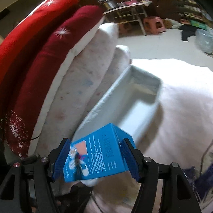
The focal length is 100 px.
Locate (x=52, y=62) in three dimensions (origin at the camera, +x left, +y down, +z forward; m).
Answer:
(0.129, -0.110, 0.206)

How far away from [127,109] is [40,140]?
0.272 m

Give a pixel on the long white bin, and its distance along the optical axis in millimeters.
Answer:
[138,98], 324 millimeters

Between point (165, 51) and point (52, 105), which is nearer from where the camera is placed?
point (52, 105)

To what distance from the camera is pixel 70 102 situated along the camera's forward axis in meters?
0.283

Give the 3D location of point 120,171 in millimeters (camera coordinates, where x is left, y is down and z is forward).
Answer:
(-17, 70, 94)

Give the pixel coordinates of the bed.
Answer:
(187,101)

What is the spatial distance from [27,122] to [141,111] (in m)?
0.315

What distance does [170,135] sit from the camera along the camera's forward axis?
0.803ft

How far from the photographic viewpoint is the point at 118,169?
0.096 metres

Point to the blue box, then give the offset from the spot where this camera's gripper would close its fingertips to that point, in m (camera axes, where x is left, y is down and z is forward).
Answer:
(96, 152), offset (-0.002, 0.016, -0.005)

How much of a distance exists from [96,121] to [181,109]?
27.1cm

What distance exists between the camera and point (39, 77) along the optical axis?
7.42 inches

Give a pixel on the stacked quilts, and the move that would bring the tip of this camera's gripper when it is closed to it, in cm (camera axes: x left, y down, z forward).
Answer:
[80, 78], offset (6.8, -13.3, 18.3)

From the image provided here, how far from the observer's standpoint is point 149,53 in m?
1.122

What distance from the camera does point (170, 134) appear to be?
247 mm

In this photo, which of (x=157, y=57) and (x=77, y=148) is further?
(x=157, y=57)

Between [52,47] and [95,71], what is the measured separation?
183 millimetres

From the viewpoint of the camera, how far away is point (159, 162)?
220 mm

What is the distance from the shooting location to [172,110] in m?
0.276

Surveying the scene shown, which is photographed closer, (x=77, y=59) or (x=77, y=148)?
(x=77, y=148)
